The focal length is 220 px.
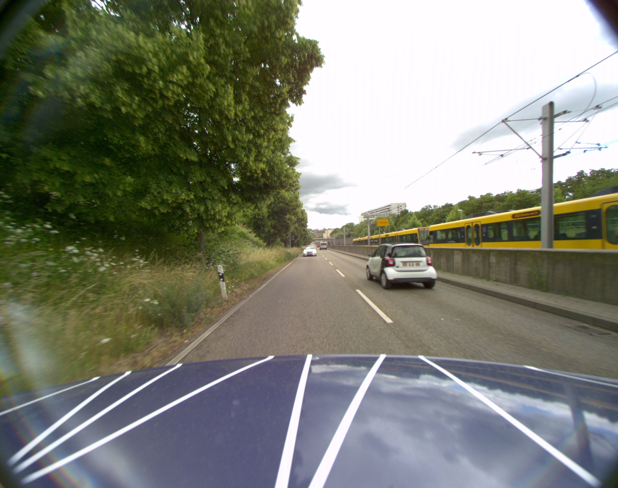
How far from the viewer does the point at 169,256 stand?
821 centimetres

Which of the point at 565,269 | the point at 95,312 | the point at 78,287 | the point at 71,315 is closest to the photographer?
the point at 71,315

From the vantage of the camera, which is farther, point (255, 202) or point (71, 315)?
point (255, 202)

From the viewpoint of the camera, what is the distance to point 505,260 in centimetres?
654

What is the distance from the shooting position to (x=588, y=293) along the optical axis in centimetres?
460

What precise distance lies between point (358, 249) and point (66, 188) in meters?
26.1

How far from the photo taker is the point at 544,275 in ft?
17.9

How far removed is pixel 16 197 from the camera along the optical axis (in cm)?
601

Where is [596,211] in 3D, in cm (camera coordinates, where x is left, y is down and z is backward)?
(-1134, -136, -861)

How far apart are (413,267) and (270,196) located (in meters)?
6.63

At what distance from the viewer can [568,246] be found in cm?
955

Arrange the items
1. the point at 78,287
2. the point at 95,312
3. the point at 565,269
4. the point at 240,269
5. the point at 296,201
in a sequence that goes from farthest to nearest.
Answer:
1. the point at 296,201
2. the point at 240,269
3. the point at 565,269
4. the point at 78,287
5. the point at 95,312

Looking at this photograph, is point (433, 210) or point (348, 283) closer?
point (348, 283)

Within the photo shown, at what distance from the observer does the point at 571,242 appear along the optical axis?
30.9ft

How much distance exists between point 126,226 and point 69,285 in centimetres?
629

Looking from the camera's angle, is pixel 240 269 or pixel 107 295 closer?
pixel 107 295

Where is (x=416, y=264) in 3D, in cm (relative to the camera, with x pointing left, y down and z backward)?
(-286, 48, -584)

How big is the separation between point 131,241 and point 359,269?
11.5m

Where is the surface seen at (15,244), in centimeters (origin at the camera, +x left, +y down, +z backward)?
(572, -4, -421)

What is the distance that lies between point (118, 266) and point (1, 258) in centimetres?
216

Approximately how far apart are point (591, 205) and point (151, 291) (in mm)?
15411

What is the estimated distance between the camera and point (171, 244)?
999 centimetres

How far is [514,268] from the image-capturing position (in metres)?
6.24
